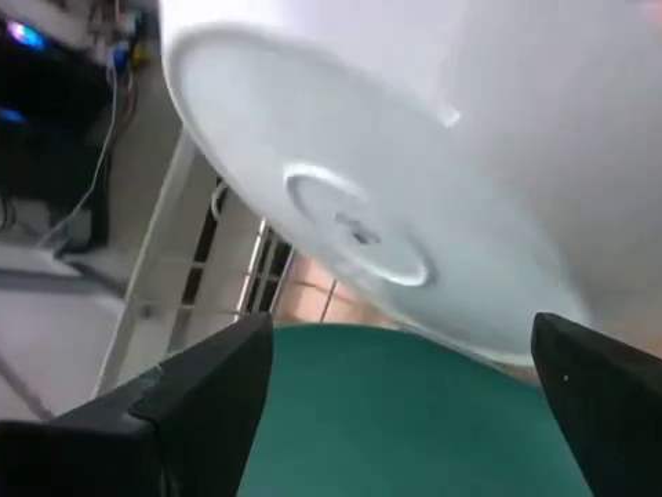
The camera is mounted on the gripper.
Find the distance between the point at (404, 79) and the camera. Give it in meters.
about 0.090 meters
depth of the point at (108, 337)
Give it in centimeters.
about 192.8 centimeters
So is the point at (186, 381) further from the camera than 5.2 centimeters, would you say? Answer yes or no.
yes
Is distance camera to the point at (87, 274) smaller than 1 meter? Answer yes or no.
no
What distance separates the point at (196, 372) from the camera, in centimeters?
about 7.3 centimeters
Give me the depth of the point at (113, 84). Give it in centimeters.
about 216.6 centimeters
